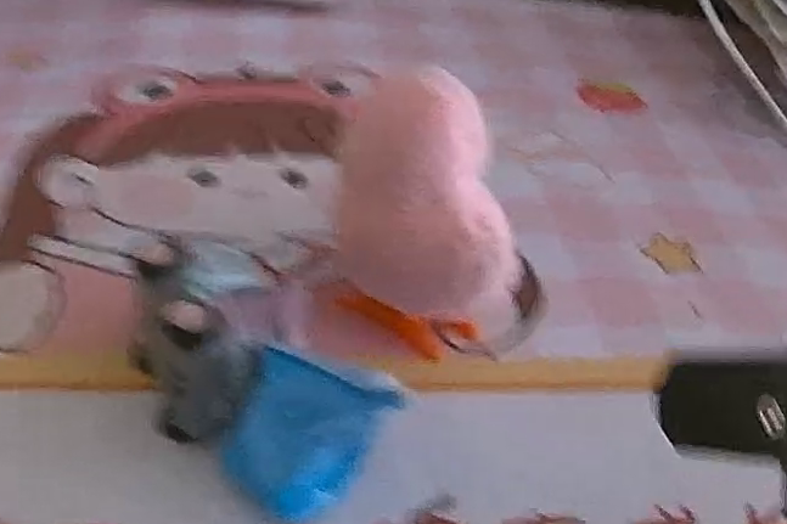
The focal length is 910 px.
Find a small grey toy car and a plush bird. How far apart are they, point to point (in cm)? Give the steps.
Small grey toy car: at (189, 359), depth ≈ 23.8 cm
Plush bird: at (420, 201), depth ≈ 25.7 cm
Difference across the image ≈ 7.9 cm
Depth difference = 25.7 − 23.8 = 1.9 cm
Straight-line distance = √(difference across the image² + depth difference²) = √(7.9² + 1.9²) = 8.1 cm
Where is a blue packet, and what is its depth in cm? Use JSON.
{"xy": [304, 444], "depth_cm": 22.8}
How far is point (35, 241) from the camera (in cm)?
33.1
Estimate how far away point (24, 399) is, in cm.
27.3
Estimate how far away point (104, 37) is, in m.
0.463
